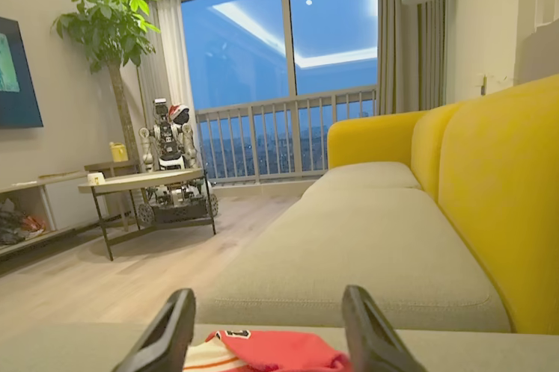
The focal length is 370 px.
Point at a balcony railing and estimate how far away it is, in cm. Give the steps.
Pixel: (260, 137)
Endpoints: (284, 98), (296, 178)
Size in pixels = sqrt((296 - 284)^2 + (178 - 98)^2) = 81 px
True size: about 75.5 cm
Depth = focal length * true size / size in pixels = 370 * 75.5 / 81 = 344.9 cm
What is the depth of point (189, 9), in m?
3.590
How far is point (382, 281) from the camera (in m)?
0.633
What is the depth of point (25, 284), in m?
1.959
